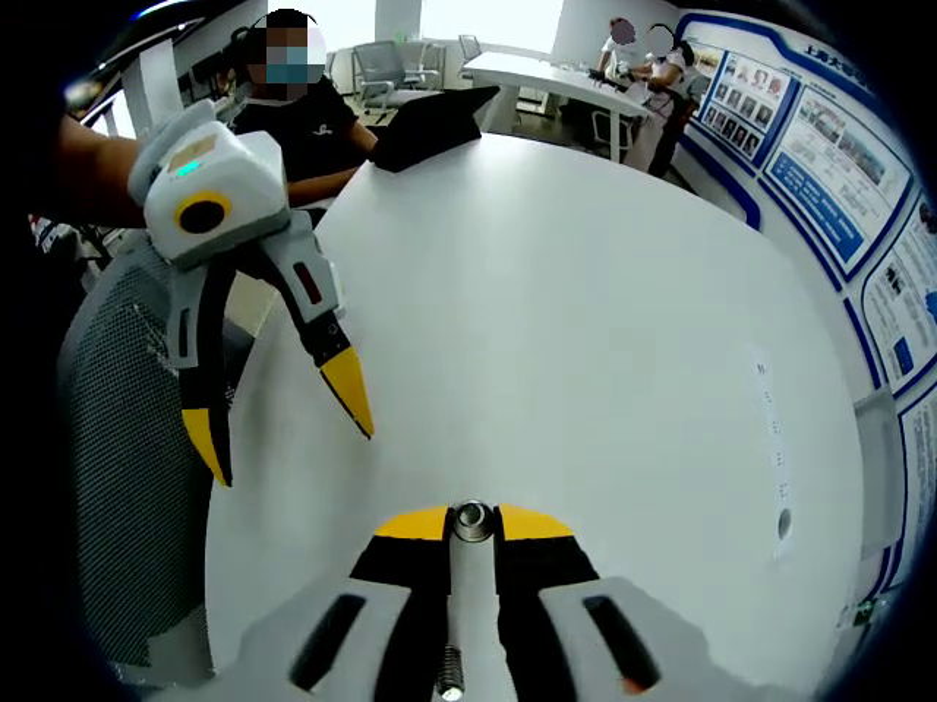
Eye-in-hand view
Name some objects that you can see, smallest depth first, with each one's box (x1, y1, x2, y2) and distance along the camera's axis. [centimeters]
1. white desk: [206, 135, 862, 690], 26.4 cm
2. black laptop: [369, 86, 499, 173], 36.7 cm

